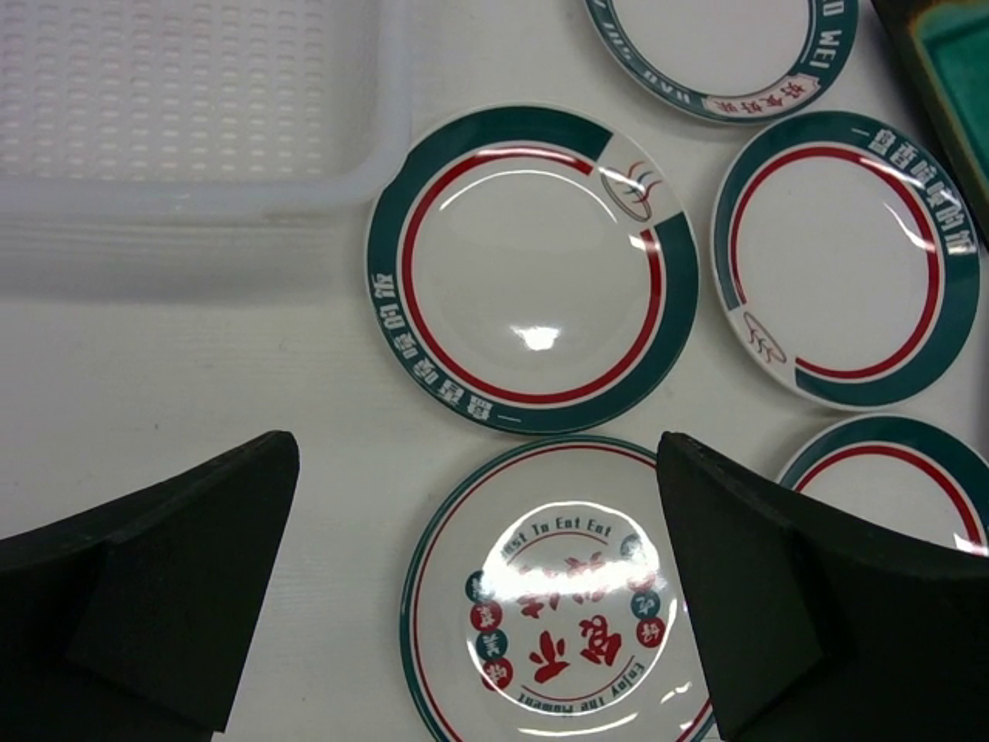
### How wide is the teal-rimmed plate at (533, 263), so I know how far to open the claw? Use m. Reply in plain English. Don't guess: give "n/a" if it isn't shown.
0.197 meters wide.

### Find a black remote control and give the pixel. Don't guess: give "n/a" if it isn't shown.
n/a

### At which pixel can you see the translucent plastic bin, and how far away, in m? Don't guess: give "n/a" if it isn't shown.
(187, 203), 0.236 meters

